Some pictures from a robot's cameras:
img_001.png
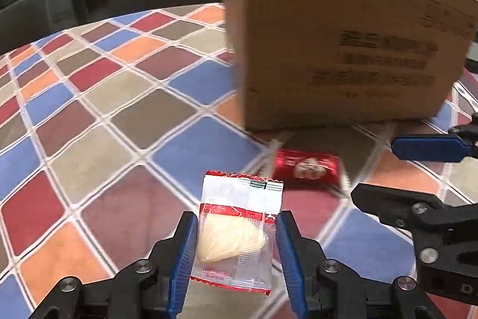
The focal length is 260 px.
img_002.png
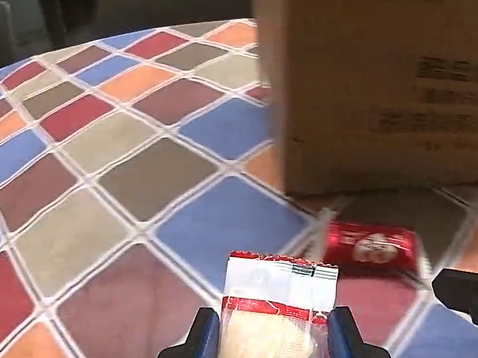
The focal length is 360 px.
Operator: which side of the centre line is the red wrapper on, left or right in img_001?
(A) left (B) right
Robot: B
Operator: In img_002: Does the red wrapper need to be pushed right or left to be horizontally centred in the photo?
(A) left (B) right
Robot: A
